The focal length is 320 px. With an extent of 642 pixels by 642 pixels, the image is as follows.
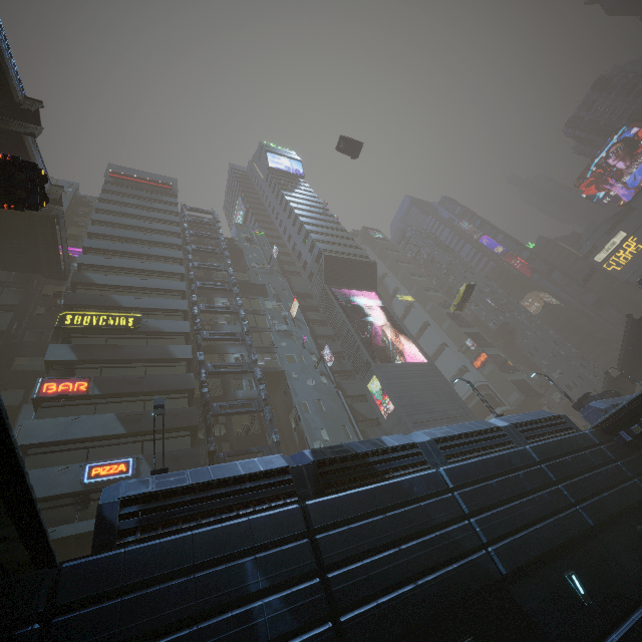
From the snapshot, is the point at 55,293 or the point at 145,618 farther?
the point at 55,293

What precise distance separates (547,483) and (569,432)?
627cm

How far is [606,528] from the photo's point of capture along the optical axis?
537 inches

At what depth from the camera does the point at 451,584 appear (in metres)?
9.59

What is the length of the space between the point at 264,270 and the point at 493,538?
130ft

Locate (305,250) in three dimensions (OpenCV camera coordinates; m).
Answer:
(-2.46, -11.17, 50.69)

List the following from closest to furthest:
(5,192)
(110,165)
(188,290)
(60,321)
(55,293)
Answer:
1. (5,192)
2. (60,321)
3. (55,293)
4. (188,290)
5. (110,165)

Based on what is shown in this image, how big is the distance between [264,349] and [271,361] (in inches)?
64.8

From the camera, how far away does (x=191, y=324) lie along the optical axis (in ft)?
105

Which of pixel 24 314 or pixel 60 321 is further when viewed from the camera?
pixel 24 314

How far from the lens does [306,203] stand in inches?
2398

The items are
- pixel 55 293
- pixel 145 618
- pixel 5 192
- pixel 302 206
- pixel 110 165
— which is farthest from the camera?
pixel 302 206

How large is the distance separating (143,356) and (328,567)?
20286 millimetres

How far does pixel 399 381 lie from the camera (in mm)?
34031

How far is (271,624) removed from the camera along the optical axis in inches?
297

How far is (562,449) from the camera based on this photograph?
1636 cm

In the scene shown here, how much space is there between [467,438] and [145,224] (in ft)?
130

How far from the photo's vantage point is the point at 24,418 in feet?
67.4

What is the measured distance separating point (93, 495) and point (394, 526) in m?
15.6

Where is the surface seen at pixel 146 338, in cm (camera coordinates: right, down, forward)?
(-1377, 139, 2539)

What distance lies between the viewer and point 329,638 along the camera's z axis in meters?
7.70

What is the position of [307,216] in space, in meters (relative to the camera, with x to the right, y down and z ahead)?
(-2.35, -18.19, 55.69)

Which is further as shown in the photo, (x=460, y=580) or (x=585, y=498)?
(x=585, y=498)
